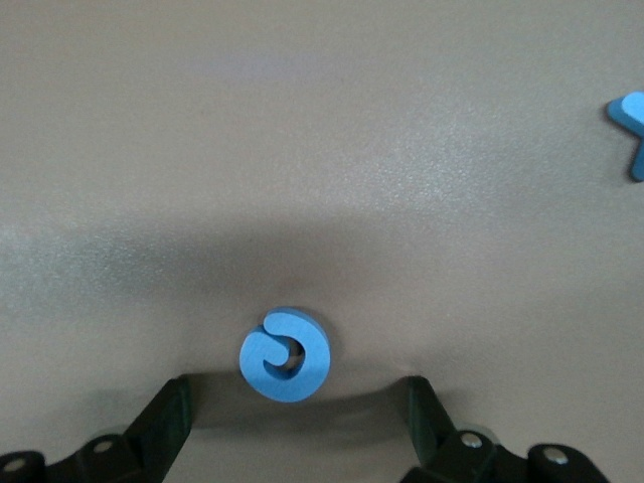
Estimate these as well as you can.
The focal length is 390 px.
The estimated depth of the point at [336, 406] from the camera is 5.7 in.
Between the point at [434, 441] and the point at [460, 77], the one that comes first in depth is the point at [434, 441].
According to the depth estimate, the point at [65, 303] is 5.7 in from the camera.
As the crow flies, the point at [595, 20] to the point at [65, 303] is 8.5 in.
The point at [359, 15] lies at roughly 5.4 in from the camera.
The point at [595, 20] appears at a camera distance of 5.4 in.
